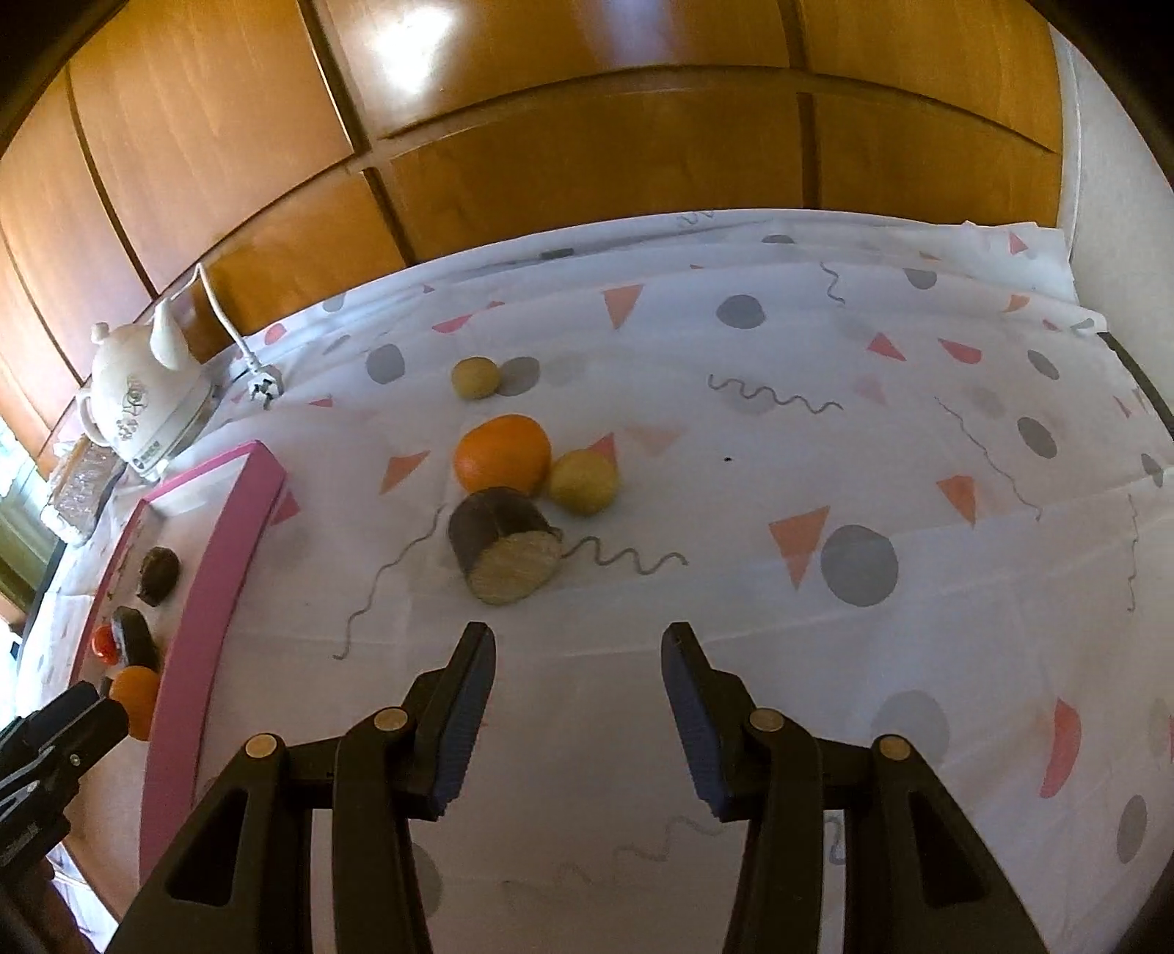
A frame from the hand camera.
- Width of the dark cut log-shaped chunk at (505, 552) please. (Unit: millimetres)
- roughly 33 millimetres
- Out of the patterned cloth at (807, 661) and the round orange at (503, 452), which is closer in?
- It's the patterned cloth.
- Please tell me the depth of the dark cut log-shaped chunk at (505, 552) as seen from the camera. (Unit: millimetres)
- About 145 millimetres.
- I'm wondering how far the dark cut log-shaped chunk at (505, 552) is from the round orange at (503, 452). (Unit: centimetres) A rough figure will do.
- Best guess: 5 centimetres.
